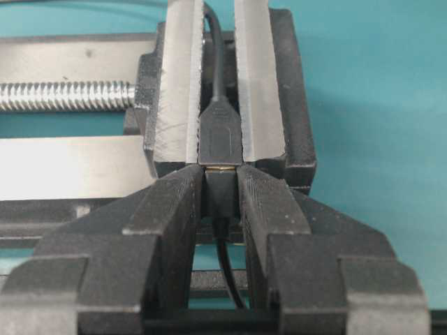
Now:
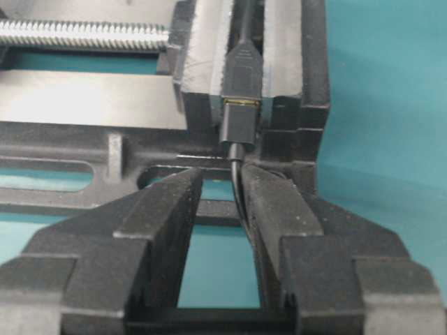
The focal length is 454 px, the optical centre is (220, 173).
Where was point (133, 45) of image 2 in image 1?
[97, 105]
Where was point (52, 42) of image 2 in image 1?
[6, 108]
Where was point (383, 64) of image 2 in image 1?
[361, 102]
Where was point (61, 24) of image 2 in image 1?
[15, 86]
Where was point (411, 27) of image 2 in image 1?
[385, 61]
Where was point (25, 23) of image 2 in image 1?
out of view
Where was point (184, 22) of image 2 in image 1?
[151, 78]
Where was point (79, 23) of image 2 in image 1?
[36, 84]
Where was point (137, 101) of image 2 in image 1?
[105, 167]
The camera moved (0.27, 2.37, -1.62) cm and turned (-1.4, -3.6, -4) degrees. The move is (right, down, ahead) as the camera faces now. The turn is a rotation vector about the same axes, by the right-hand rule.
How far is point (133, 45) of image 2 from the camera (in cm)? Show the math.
Match in image 1: (97, 105)
Lens distortion: small
With the camera's turn undone = (97, 105) rotated by (1.4, 3.6, 4) degrees = (132, 87)
Parallax in y = 87 − 45 = 42 px
Pixels from centre = 87 − 173 = -86 px
Depth = (focal length × move down − pixels from centre × move ahead) ÷ parallax = (454 × 2.37 − (-86) × (-1.62)) ÷ 42 = (1075.98 − 139.32) ÷ 42 = 936.66 ÷ 42 = 22.3 cm
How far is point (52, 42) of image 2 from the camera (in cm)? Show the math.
Match in image 1: (6, 108)
Lens distortion: small
With the camera's turn undone = (6, 108) rotated by (1.4, 3.6, 4) degrees = (44, 85)
Parallax in y = 85 − 42 = 43 px
Pixels from centre = 85 − 173 = -88 px
Depth = (focal length × move down − pixels from centre × move ahead) ÷ parallax = (454 × 2.37 − (-88) × (-1.62)) ÷ 43 = (1075.98 − 142.56) ÷ 43 = 933.42 ÷ 43 = 21.7 cm
